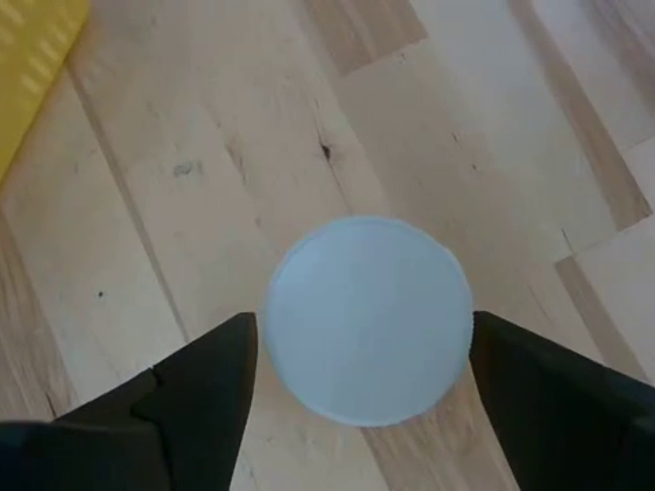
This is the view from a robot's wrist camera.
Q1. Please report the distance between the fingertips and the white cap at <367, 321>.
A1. Estimated at 1.5cm.

